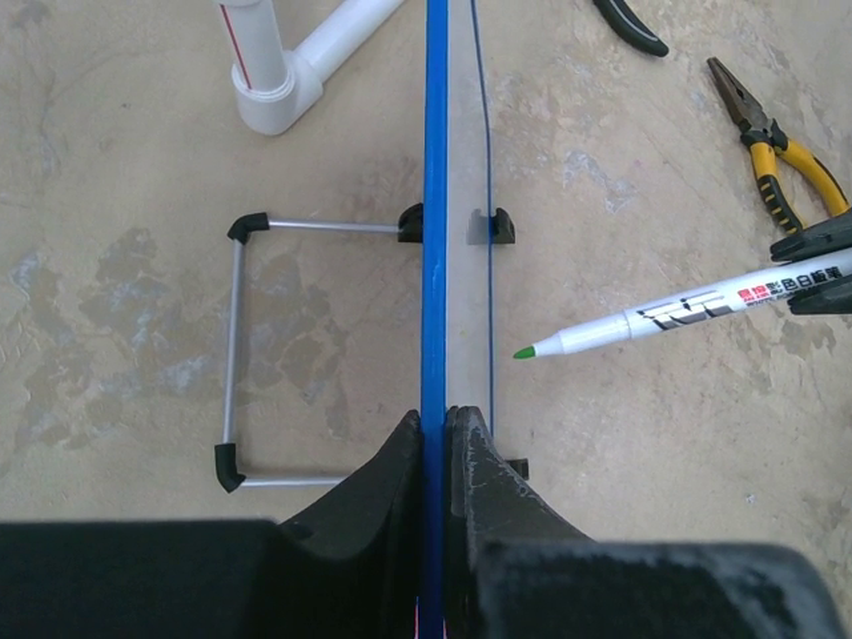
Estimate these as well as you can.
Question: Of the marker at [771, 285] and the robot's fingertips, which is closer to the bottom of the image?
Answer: The robot's fingertips.

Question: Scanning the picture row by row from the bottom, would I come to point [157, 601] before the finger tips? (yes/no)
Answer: Yes.

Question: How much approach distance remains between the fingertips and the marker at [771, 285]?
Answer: ~3.8 cm.

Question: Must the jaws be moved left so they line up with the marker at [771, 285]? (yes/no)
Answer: No.

